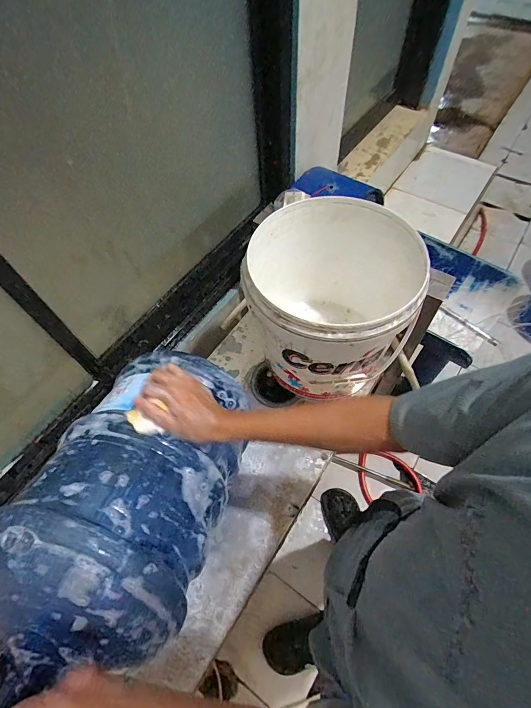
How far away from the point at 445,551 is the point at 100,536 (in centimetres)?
32.1

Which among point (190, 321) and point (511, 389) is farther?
point (190, 321)

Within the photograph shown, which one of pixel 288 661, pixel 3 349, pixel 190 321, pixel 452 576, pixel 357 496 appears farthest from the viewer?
pixel 357 496

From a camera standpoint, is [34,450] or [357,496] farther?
[357,496]

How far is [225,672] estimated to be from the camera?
1092 millimetres

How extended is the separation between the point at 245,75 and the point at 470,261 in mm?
732

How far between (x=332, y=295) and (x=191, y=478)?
1.896 ft

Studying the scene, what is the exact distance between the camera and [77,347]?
69.7 centimetres

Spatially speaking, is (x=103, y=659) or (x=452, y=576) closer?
(x=452, y=576)

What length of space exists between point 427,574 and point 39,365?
65.8 cm

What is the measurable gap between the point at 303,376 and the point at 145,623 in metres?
0.443

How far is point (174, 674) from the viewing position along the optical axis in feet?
1.864

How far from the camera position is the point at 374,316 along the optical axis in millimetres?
896

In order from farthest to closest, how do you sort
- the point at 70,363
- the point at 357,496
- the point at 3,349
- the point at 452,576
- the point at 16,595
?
1. the point at 357,496
2. the point at 70,363
3. the point at 3,349
4. the point at 16,595
5. the point at 452,576

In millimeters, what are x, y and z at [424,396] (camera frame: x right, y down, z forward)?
(174, 47, 395)

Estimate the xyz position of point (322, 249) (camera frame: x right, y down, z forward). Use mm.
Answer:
(123, -227, 783)

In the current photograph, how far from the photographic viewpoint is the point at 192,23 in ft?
2.073

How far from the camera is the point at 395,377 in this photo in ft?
3.058

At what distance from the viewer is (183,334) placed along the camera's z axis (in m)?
0.928

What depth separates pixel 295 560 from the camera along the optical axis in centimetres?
122.4

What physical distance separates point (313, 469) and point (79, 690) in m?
0.482

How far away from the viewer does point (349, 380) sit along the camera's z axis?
0.680 metres

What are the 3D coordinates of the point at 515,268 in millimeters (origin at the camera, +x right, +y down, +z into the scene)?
(1305, -447, 1884)
